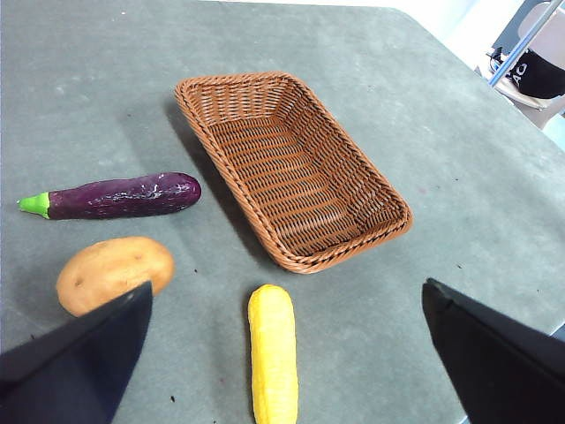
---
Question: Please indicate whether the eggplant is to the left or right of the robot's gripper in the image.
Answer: Left

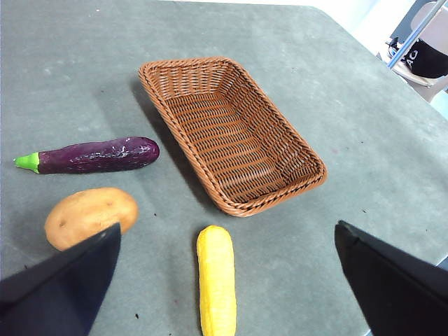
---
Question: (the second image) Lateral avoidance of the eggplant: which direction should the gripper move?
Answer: Right

